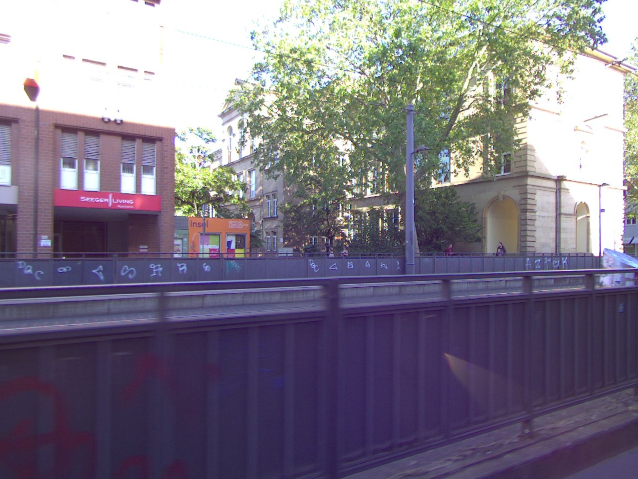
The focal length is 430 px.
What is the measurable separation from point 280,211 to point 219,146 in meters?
17.9

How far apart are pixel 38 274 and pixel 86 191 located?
32.2 feet

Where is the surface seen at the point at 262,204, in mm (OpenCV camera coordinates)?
(-5826, -3451, 44578)

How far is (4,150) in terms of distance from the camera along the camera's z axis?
17.8m

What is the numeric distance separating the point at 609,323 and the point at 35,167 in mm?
20614

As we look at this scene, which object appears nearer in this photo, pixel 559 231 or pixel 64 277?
pixel 64 277

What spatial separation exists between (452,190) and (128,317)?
91.5 ft

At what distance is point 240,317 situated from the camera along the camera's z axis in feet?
28.5

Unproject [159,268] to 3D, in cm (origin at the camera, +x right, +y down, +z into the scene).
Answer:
(-436, 78, 1188)

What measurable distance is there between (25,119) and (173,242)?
8.93 meters

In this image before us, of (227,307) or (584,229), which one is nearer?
(227,307)

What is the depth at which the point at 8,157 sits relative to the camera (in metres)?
17.9

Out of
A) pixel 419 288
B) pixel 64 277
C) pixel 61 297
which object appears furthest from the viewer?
pixel 419 288

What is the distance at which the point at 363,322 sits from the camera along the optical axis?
8.18 m

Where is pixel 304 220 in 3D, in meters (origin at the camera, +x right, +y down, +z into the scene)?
(-1.21, -1.50, 36.58)

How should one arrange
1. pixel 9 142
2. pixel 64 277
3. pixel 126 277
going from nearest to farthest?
pixel 64 277 < pixel 126 277 < pixel 9 142

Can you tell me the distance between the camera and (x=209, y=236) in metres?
25.3

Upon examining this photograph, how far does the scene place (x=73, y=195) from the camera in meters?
18.9

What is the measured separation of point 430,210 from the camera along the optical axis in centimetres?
3164

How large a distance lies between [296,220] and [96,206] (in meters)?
19.3

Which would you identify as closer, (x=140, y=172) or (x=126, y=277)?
(x=126, y=277)

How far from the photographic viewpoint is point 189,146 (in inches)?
1233

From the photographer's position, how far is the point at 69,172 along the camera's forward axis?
1909cm
